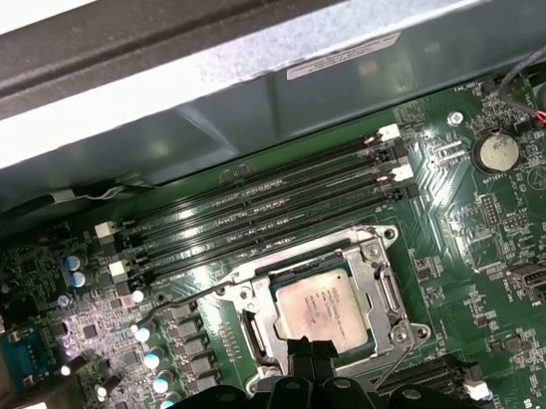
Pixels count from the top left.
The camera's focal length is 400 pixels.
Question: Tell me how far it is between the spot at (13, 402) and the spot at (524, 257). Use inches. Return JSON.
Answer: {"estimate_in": 11}

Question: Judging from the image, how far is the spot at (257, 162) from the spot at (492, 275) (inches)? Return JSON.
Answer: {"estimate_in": 5}

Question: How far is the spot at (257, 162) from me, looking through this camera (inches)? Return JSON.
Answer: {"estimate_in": 8}

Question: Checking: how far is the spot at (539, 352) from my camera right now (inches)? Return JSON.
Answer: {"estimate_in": 8}

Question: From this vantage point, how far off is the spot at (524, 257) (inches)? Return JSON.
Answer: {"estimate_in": 8}

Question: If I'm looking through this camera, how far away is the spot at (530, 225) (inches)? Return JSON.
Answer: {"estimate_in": 8}

